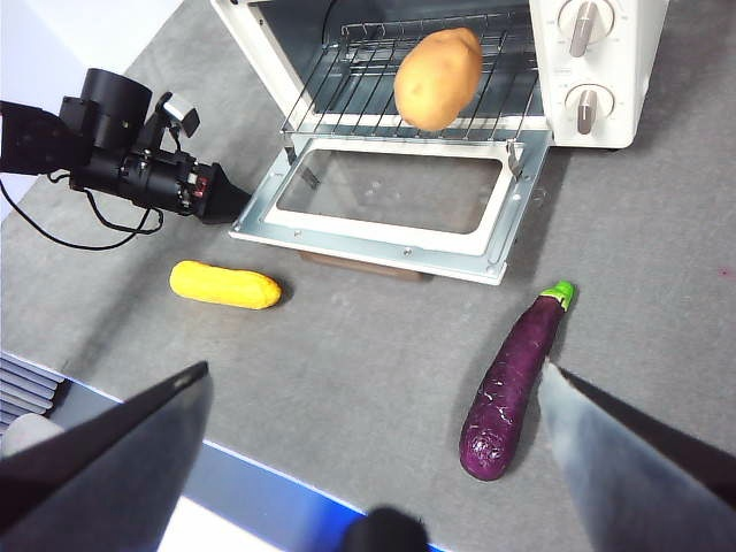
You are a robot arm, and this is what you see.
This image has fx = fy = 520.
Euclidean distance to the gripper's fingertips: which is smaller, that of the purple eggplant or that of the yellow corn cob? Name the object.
the purple eggplant

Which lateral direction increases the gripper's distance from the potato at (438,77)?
left

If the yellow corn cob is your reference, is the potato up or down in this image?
up

